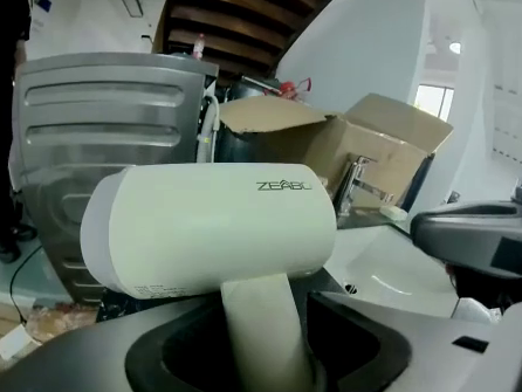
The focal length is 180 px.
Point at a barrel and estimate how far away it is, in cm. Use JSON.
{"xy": [207, 229], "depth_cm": 8.2}
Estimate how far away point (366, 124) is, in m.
0.82
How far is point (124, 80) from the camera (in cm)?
26.7
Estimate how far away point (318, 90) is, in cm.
132.8
